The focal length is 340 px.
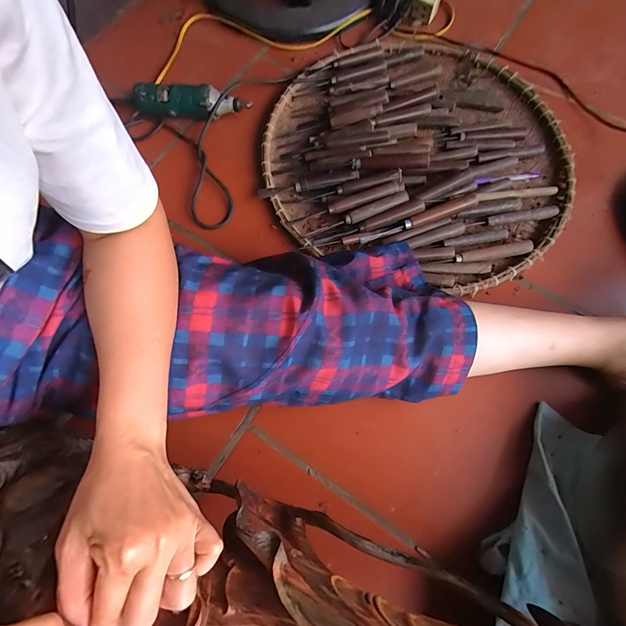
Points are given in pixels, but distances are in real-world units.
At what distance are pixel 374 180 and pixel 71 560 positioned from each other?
563 millimetres

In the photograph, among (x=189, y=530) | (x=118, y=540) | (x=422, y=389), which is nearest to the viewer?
(x=118, y=540)

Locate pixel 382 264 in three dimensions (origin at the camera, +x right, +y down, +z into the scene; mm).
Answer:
(103, -71, 502)

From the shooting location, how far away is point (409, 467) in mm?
458

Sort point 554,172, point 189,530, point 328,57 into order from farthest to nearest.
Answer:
point 328,57 > point 554,172 > point 189,530

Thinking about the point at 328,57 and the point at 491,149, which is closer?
the point at 491,149

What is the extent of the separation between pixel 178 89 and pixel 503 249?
2.072 ft

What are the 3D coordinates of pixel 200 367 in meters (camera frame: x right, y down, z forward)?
(-0.115, 0.055, 0.346)

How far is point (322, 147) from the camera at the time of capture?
0.598 m

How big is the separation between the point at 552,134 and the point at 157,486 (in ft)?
2.604

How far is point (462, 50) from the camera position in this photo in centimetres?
67.3

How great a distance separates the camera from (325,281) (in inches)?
14.93

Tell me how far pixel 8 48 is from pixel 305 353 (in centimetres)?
29.7

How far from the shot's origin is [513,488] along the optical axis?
1.477 feet

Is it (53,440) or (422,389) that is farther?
(422,389)

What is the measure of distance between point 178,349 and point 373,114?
0.531m

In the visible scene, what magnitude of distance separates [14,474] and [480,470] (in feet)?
1.675

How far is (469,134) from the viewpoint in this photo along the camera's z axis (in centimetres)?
61.7

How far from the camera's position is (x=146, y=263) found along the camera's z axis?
12.22 inches

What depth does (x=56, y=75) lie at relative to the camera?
0.641ft

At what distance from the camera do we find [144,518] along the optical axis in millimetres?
225

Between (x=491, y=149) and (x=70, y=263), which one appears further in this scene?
(x=491, y=149)

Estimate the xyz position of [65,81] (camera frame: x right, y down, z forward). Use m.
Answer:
(-0.145, -0.135, 0.200)
